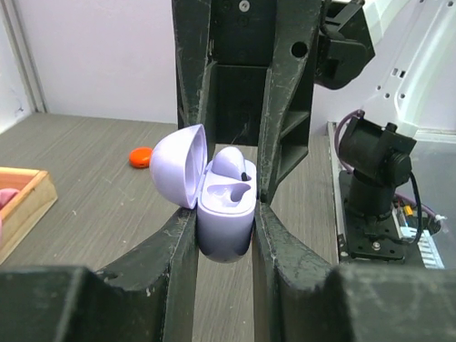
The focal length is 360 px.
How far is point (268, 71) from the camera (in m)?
0.173
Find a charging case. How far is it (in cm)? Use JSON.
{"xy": [223, 200], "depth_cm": 12.6}
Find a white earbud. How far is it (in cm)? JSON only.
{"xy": [230, 161], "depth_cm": 13.7}
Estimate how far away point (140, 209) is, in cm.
55.5
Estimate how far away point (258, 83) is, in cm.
19.6
